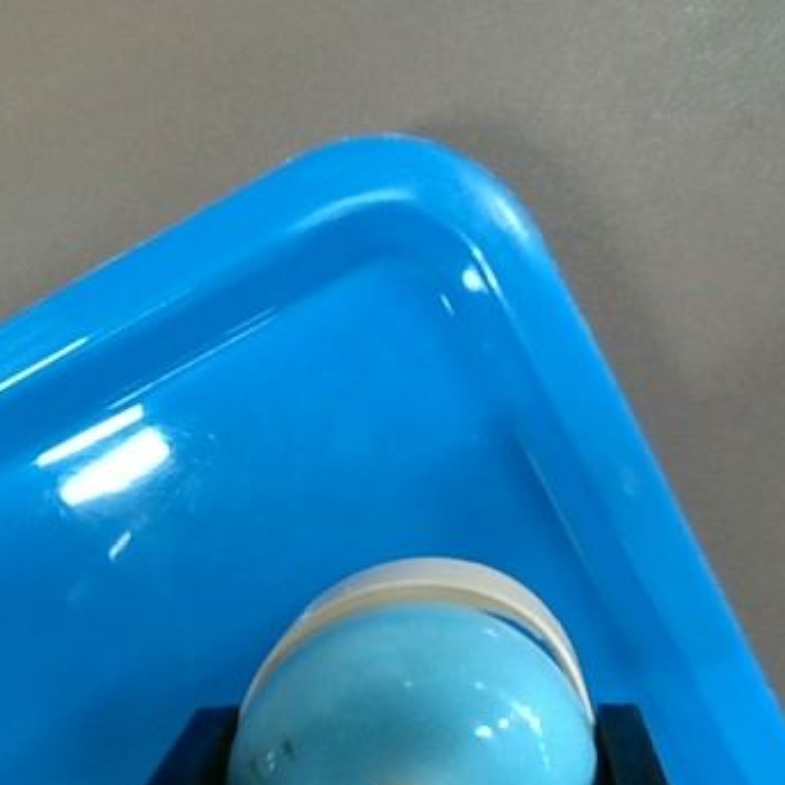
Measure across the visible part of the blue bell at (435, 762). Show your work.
Physical size ≈ 5.5 cm
Edges: (230, 762), (596, 762)
Apparent size = 596 − 230 = 366 px
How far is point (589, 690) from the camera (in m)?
0.23
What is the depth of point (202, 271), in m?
0.18
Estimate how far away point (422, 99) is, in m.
0.21
